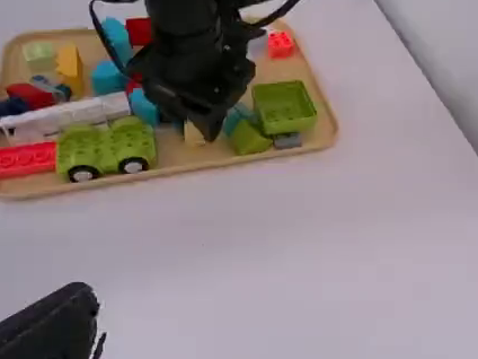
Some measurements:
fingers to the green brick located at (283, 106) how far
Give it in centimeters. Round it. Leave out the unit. 43
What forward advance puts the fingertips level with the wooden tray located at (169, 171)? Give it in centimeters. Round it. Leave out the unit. 34
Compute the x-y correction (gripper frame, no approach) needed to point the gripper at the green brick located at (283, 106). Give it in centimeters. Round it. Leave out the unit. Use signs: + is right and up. -3, -11
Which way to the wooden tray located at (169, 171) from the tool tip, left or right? left
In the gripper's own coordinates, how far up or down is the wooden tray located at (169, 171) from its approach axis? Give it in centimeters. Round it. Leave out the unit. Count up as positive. -16
